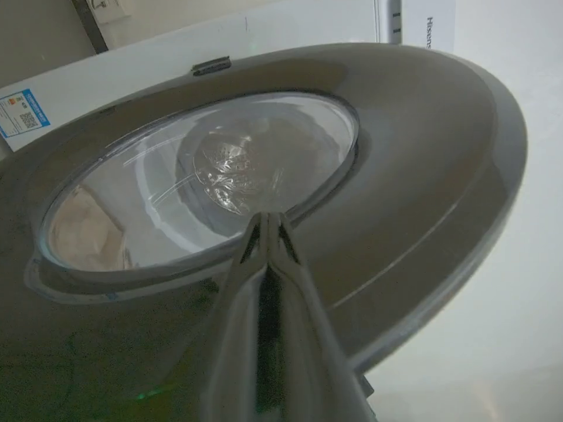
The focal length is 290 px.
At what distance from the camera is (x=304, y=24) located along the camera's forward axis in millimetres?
418

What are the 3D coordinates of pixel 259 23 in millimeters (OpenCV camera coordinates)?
(-33, -283, 420)

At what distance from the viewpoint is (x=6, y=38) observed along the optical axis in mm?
534

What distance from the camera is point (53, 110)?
509mm

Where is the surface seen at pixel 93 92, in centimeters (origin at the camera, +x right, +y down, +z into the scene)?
(-33.3, -21.1, 48.8)

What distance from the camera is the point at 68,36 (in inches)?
27.29

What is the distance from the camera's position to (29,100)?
1.648ft

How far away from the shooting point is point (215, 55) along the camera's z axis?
44.1cm

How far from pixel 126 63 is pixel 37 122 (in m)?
0.233

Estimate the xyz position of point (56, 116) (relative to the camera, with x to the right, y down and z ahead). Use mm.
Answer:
(-424, -178, 516)

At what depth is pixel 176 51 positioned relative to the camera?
0.446m

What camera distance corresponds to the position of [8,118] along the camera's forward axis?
52.3 cm

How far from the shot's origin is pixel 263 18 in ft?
1.370
